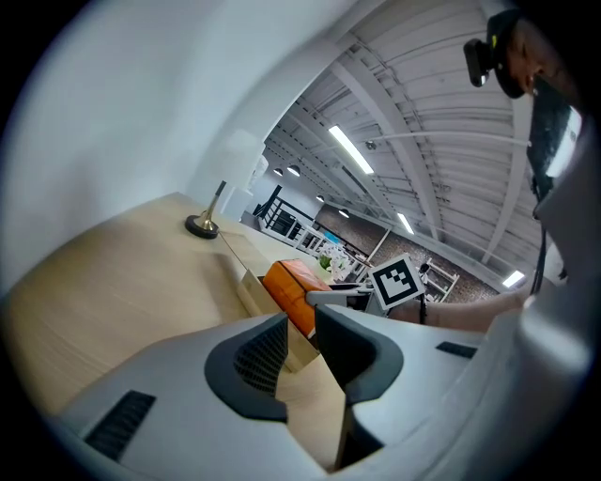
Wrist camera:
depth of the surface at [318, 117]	2.43 m
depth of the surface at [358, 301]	0.21 m
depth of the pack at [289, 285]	0.27 m
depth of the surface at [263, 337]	0.07 m
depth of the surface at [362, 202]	4.48 m
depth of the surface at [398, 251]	3.93 m
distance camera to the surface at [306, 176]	4.87 m
